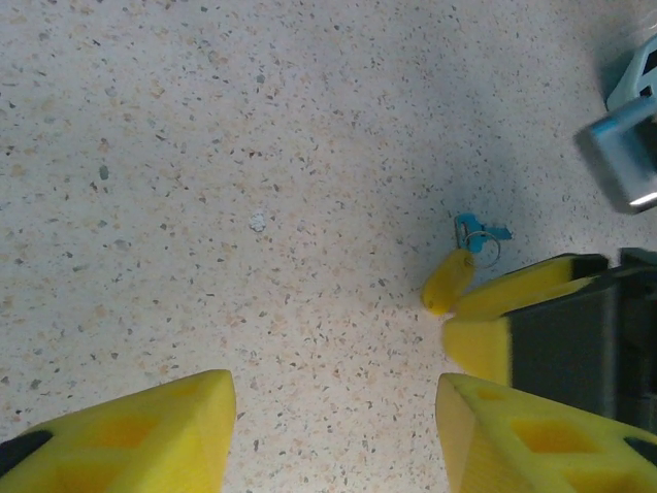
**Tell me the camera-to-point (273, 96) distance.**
About 19.6 centimetres from the camera.

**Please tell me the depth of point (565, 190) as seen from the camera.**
It's about 31.6 centimetres away.

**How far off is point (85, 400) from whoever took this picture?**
Approximately 13.9 centimetres.

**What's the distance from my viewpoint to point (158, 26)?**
Around 17.3 centimetres.

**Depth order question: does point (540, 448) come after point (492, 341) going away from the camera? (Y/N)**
N.

